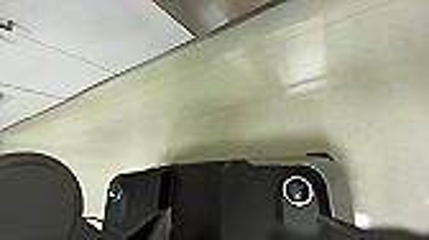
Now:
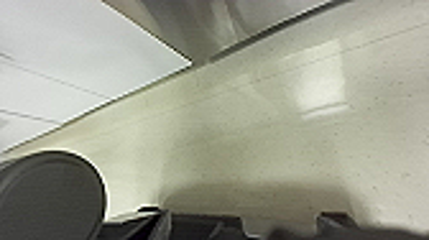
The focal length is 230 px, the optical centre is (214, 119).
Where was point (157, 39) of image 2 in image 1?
[163, 11]
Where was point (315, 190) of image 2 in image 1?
[302, 140]
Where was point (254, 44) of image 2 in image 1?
[251, 19]
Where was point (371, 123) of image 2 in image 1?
[347, 84]
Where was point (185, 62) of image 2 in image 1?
[188, 36]
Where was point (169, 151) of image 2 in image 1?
[173, 119]
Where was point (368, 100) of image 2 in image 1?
[346, 66]
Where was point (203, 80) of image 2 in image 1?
[202, 53]
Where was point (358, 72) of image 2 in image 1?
[338, 43]
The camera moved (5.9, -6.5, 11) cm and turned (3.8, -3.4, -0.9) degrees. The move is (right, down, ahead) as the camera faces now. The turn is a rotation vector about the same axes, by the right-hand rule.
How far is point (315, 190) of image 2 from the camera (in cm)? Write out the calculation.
Same point in image 1: (302, 140)
Lens distortion: small
Corrected for the turn = (302, 140) rotated by (-3.8, 3.4, 0.9) degrees = (318, 158)
Disparity in y = 158 − 190 = -32 px
Pixels from centre = 158 − 119 = 39 px
Depth = (focal length × move down − pixels from centre × move ahead) ÷ disparity = (230 × (-6.5) − 39 × 11) ÷ (-32) = (-1495 − 429) ÷ (-32) = -1924 ÷ (-32) = 60.1 cm
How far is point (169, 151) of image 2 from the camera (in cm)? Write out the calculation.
Same point in image 1: (173, 119)
Lens distortion: small
Corrected for the turn = (173, 119) rotated by (-3.8, 3.4, 0.9) degrees = (187, 134)
Disparity in x = 187 − 169 = 18 px
Pixels from centre = 187 − 214 = -27 px
Depth = (focal length × move right − pixels from centre × move ahead) ÷ disparity = (230 × 5.9 − (-27) × 11) ÷ 18 = (1357 − (-297)) ÷ 18 = 1654 ÷ 18 = 91.9 cm
